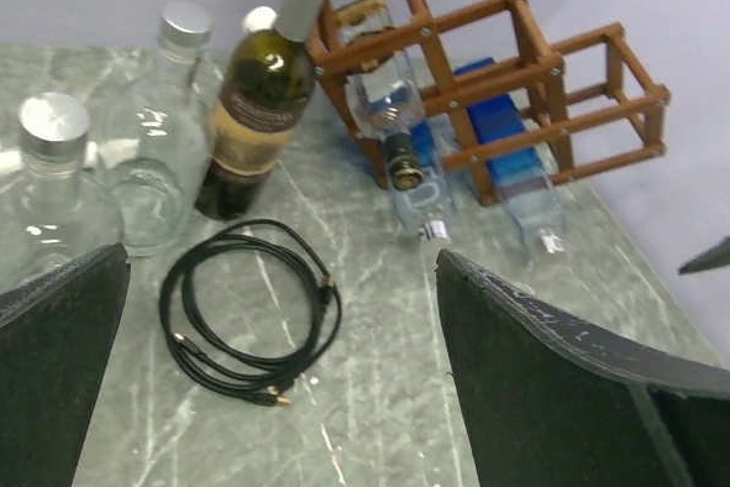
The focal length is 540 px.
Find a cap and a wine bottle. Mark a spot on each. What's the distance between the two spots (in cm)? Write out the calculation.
Cap: pixel (51, 114), depth ≈ 26.7 cm
Wine bottle: pixel (269, 77), depth ≈ 41.9 cm
Offset in the image plane ≈ 11.4 cm
Depth offset = 41.9 − 26.7 = 15.2 cm
Straight-line distance = √(offset in the image plane² + depth offset²) = √(11.4² + 15.2²) = 19.0 cm
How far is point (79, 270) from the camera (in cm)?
11.9
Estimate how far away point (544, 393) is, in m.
0.083
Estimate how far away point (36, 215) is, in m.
0.310
